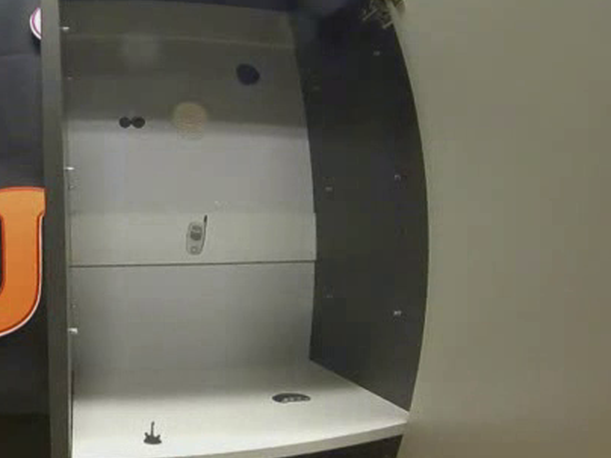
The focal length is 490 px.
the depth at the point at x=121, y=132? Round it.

~22 inches

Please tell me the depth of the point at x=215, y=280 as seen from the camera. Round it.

~24 inches

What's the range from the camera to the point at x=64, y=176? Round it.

~12 inches

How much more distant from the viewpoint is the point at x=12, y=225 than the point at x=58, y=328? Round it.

~14 inches

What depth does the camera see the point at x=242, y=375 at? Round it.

~23 inches

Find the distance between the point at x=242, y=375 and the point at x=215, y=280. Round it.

~5 inches

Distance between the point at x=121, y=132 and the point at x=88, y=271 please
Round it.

~8 inches

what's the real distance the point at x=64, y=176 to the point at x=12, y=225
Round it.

~18 inches

